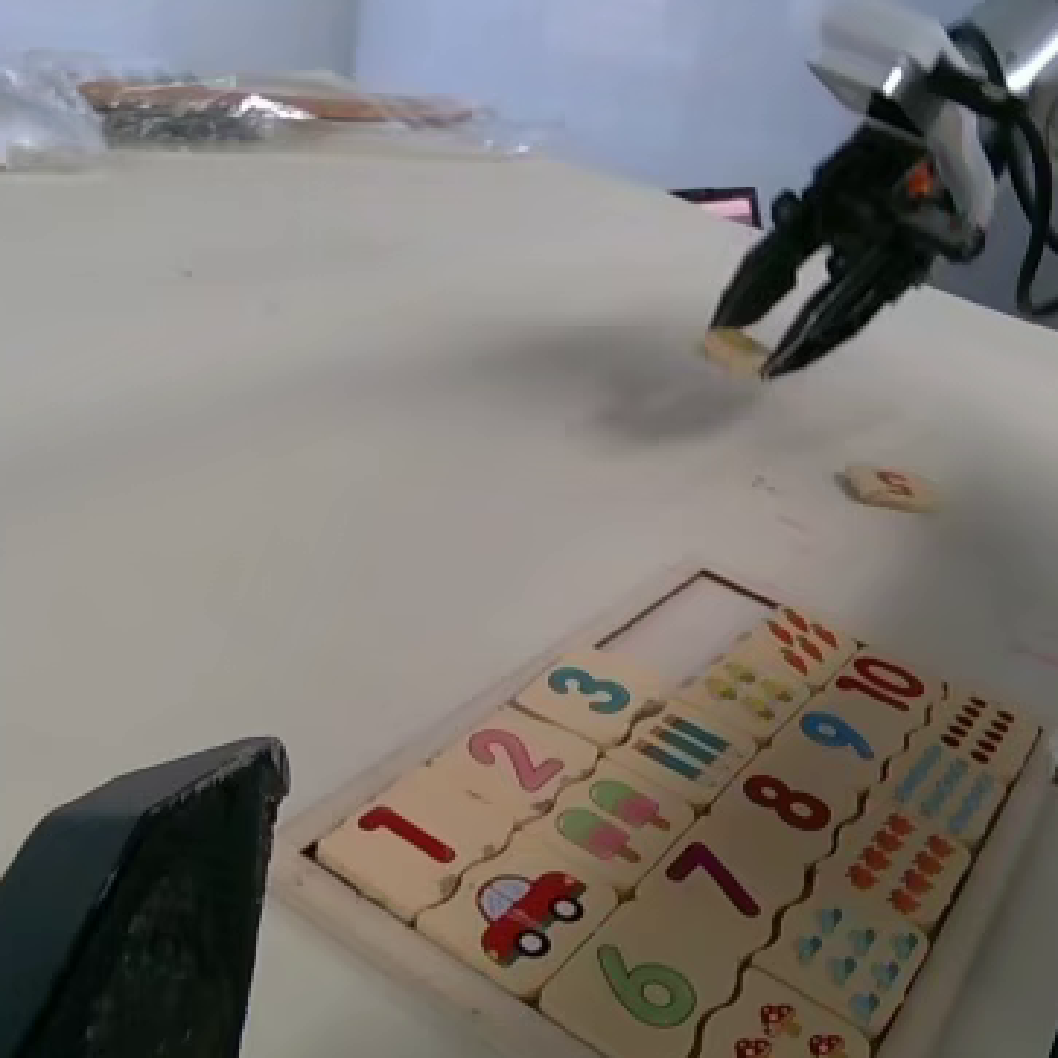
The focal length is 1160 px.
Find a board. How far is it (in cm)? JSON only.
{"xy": [639, 907], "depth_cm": 23.6}
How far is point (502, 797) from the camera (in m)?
0.255
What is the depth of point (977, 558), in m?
0.432
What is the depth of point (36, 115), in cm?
60.3
